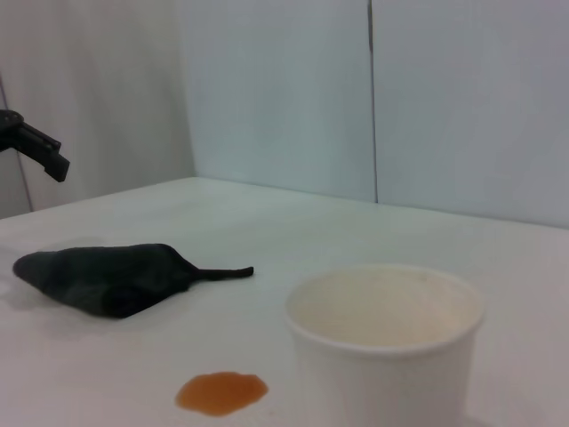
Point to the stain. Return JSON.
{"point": [220, 391]}
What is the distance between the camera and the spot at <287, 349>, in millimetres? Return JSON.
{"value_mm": 334}
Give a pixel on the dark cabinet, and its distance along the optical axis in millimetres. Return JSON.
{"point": null, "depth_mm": null}
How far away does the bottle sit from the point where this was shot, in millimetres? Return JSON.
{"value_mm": null}
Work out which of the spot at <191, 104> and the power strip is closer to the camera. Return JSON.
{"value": null}
